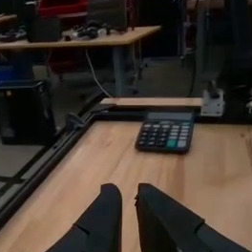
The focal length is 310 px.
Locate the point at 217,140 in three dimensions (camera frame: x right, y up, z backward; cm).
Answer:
(19.7, -3.4, -70.0)

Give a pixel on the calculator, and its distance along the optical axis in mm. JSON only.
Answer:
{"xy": [166, 132], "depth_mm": 713}

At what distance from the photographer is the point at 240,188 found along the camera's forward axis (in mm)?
540

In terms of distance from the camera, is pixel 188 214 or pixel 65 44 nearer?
pixel 188 214

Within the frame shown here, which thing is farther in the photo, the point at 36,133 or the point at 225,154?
the point at 36,133

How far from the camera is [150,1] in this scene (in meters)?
3.568

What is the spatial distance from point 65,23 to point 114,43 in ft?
3.647

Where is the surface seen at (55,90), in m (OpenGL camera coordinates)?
(-0.879, 0.437, -3.758)

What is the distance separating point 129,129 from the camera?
0.793m

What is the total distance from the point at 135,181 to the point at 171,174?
6.9 cm

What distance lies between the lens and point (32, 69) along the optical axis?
3692mm

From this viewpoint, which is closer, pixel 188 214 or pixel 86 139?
pixel 188 214

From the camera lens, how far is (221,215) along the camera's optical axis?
482mm

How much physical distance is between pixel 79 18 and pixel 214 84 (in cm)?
276.6

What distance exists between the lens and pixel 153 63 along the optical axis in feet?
13.476

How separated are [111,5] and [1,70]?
127.6cm

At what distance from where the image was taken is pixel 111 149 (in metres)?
0.705

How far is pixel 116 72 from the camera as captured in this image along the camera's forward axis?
10.173 ft
